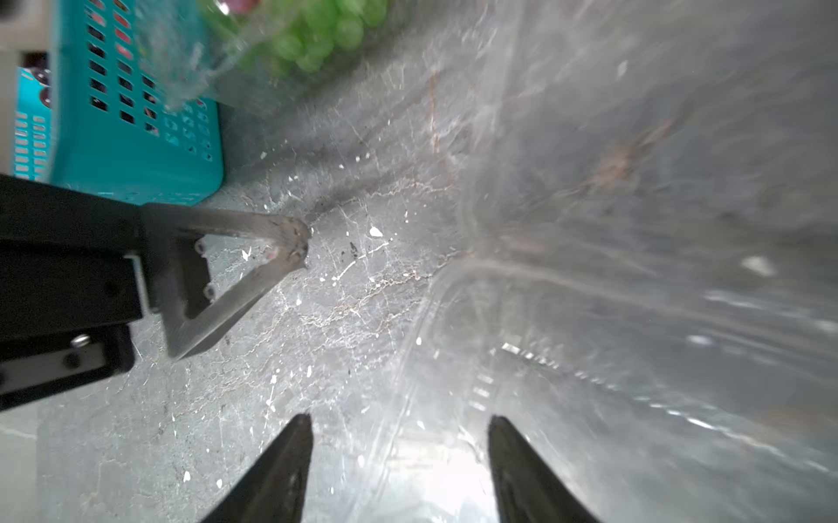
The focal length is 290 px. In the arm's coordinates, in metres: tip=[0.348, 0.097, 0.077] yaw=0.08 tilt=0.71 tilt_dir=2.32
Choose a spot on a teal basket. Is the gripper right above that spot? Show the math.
Teal basket: at (138, 153)
Spot straight below the gripper: (466, 374)
Offset right in the image ≈ -0.192 m
Offset up in the image ≈ 0.121 m
Image right, in the arm's axes = (cos(yaw), sin(yaw)) = (cos(0.08), sin(0.08)) = (0.997, 0.080)
Image up, in the arm's axes = (-sin(yaw), cos(yaw)) = (-0.080, 0.997)
Move = offset right · image right + offset up · image up = -0.192 · (0.997, 0.080) + 0.121 · (-0.080, 0.997) = (-0.201, 0.105) m
Target = tip + move = (0.348, 0.097) + (-0.201, 0.105) = (0.147, 0.202) m
Distance to move = √((-0.201)² + 0.105²) = 0.227 m
Lined up (within 0.02 m)? 0.227 ≥ 0.02, so no
